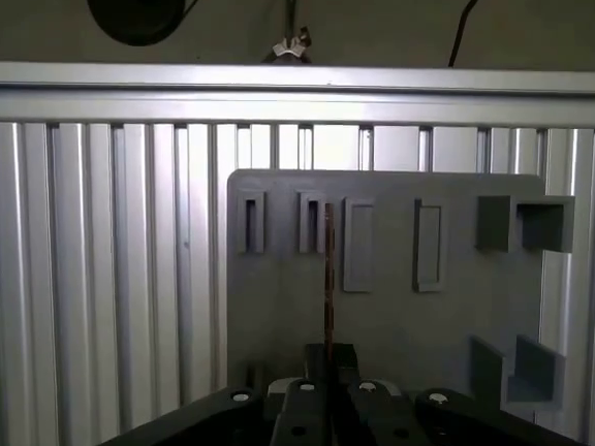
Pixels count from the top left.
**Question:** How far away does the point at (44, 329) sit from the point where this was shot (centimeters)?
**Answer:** 25.6 cm

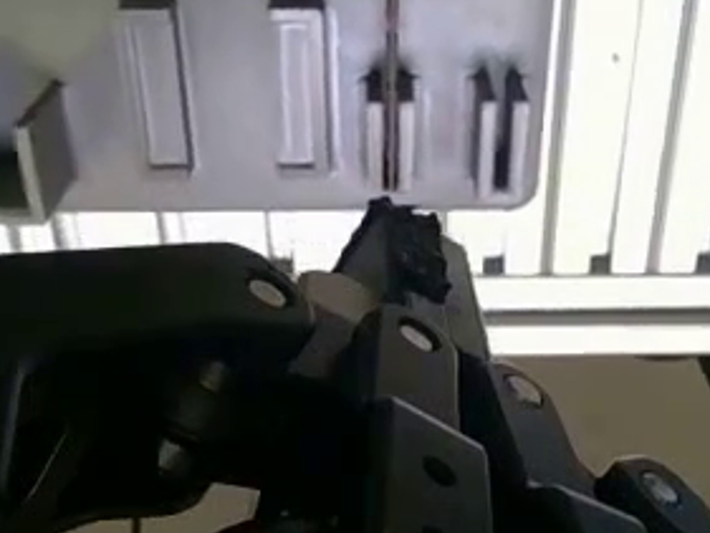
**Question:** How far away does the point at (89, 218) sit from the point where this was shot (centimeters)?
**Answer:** 36.8 cm

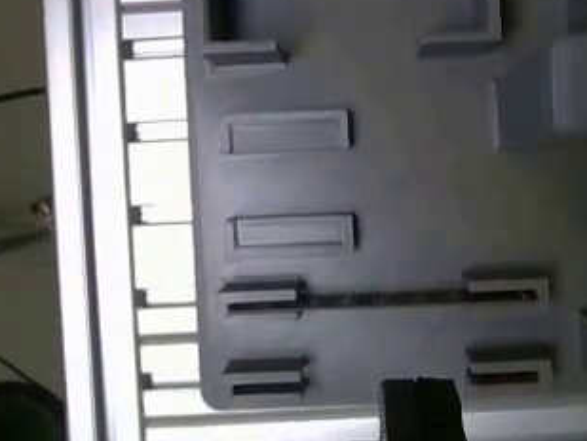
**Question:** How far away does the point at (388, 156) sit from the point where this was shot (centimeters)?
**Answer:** 34.4 cm

